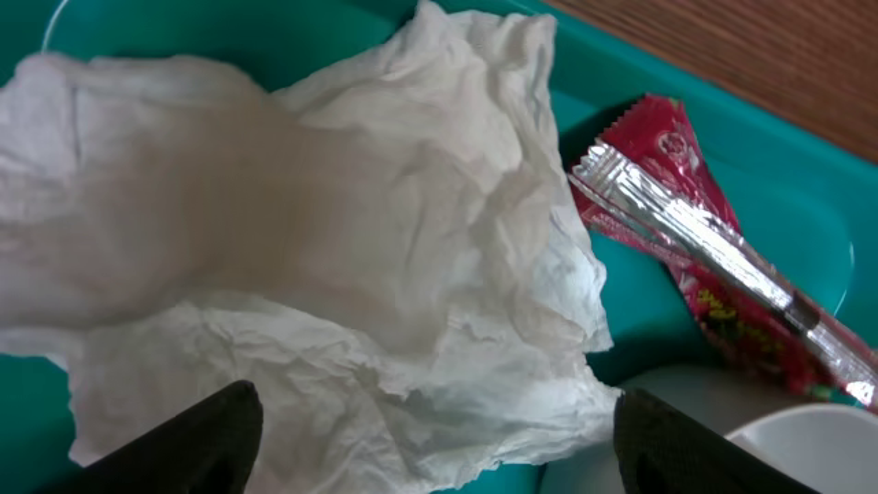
From the camera's perspective, should a hand pushing the red wrapper at (650,135) sideways away from the gripper start on its left or right side?
(a) left
(b) right
-> (a) left
Viewed in portrait after an anticlockwise quarter-turn, does the red wrapper at (650,135) lie toward the bottom or top?
(a) top
(b) bottom
-> (a) top
